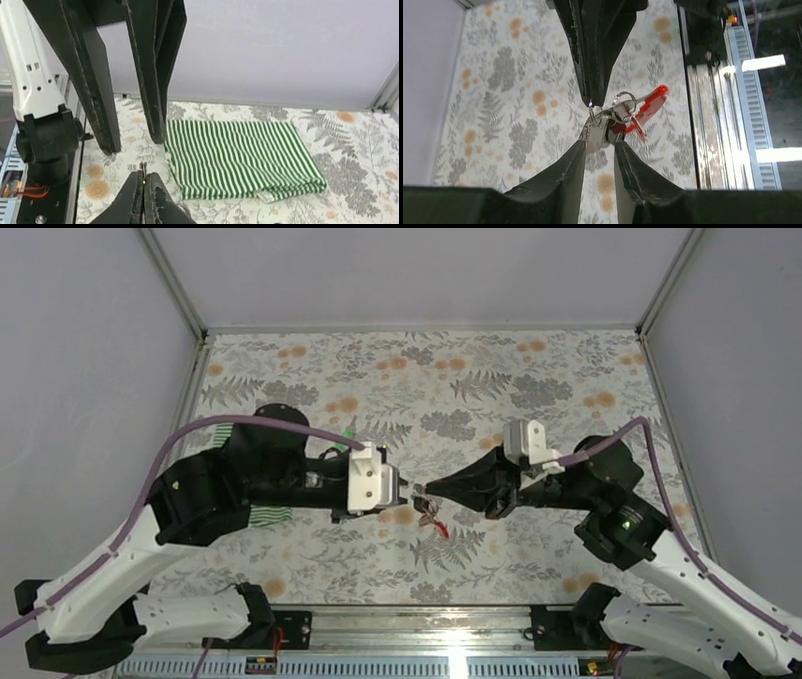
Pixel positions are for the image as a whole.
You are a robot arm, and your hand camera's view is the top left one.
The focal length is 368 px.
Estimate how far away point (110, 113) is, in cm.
17.5
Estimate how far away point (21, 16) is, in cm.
45.5
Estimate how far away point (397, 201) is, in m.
0.655
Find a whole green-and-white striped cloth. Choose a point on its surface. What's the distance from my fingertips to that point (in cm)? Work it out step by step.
Where the fingertips would meet: pixel (145, 179), depth ≈ 14.9 cm
Whole green-and-white striped cloth: pixel (238, 158), depth ≈ 67.8 cm
Forward = object depth - fingertip depth = 67.8 - 14.9 = 52.9 cm
Right of the fingertips ≈ 16.9 cm
Down from the fingertips ≈ 2.6 cm
Straight-line distance = √(forward² + right² + down²) = √(52.9² + 16.9² + 2.6²) = 55.6 cm
